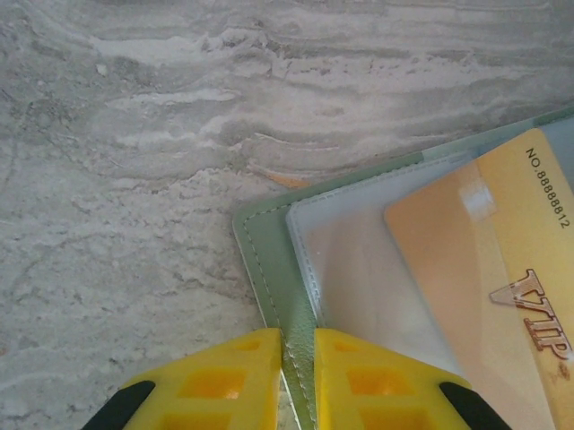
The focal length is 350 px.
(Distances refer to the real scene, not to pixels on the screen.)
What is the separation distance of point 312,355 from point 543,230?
73 mm

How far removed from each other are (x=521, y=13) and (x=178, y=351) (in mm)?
152

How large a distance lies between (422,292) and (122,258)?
0.079 m

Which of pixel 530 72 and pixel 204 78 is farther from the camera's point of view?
pixel 530 72

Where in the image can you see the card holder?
(265,255)

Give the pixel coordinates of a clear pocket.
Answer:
(354, 269)

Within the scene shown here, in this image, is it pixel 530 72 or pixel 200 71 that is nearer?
pixel 200 71

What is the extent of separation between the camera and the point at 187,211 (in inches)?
3.67

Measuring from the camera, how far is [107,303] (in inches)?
3.46

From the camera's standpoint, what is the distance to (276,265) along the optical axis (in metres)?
0.094

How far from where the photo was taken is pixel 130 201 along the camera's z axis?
0.090 m

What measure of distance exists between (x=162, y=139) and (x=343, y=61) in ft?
0.188

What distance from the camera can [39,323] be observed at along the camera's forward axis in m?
0.085

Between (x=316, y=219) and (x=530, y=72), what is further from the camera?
(x=530, y=72)

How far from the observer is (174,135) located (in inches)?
3.68

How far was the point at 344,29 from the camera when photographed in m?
0.105

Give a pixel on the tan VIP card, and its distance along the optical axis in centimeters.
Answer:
(467, 260), 9.5 centimeters

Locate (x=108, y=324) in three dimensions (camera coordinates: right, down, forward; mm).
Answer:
(-46, 27, 88)

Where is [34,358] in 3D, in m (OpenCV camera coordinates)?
(-0.062, 0.035, 0.084)

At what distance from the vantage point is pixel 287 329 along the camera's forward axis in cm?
9.3
